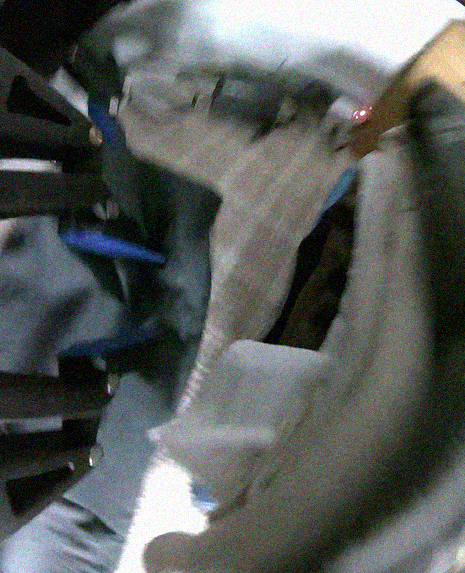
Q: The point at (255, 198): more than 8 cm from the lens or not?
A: yes
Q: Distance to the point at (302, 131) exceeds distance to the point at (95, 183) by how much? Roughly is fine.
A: roughly 17 cm
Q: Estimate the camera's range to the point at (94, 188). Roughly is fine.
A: roughly 6 cm
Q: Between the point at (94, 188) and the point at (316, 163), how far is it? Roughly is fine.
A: roughly 23 cm
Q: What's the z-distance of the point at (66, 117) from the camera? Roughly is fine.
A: roughly 5 cm
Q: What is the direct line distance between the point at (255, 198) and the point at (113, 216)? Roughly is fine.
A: roughly 14 cm
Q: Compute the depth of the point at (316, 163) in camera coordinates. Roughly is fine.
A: roughly 23 cm
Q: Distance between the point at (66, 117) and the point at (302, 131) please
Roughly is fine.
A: roughly 26 cm
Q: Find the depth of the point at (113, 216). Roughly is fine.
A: roughly 8 cm
